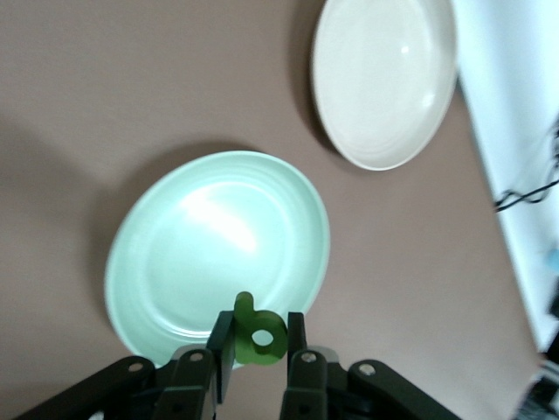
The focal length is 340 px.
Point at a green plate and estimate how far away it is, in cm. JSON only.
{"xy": [231, 223], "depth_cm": 29.1}
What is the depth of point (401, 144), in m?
0.38
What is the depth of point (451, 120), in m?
0.42
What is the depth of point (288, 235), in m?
0.33
